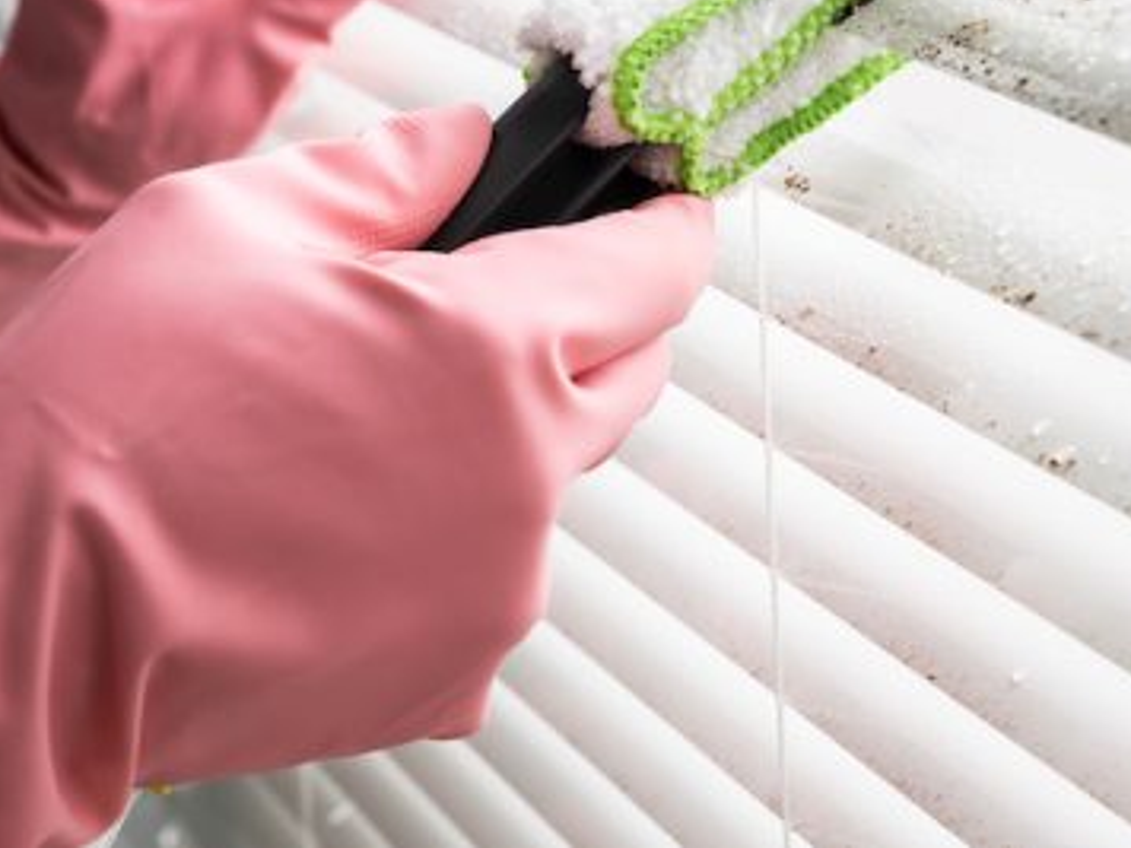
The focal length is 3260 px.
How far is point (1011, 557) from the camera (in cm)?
65.1
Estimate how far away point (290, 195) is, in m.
0.66
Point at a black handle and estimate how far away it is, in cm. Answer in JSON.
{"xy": [541, 169], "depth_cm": 65.3}
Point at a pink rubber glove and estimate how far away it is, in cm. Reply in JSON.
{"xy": [84, 36], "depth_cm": 86.0}
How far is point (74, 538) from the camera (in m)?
0.62
